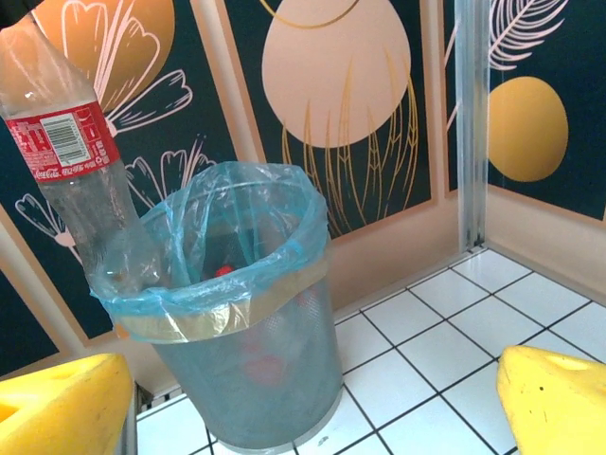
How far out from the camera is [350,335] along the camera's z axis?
62.5 cm

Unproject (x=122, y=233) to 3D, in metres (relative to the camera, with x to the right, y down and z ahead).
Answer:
(-0.148, 0.002, 0.306)

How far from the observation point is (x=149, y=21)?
46.0 cm

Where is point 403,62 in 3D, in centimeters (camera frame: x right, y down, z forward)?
(16.8, -28.0, 61.7)

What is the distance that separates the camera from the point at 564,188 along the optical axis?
23.46 inches

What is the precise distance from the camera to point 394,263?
2.537 ft

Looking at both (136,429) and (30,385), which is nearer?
(30,385)

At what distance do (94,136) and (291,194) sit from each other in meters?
0.268

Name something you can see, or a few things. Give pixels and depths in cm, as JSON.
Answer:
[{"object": "red-label bottle", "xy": [71, 160], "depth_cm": 26.0}]

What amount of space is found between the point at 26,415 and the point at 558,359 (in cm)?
10.4

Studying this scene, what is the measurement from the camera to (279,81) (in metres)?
0.550

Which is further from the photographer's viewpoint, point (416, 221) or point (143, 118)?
point (416, 221)

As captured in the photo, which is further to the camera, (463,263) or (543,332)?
(463,263)

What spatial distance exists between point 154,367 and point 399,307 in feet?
1.432

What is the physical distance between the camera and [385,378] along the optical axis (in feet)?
1.756

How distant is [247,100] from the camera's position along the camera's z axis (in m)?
0.542

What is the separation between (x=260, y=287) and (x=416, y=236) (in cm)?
51.9

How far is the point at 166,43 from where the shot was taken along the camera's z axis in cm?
47.5
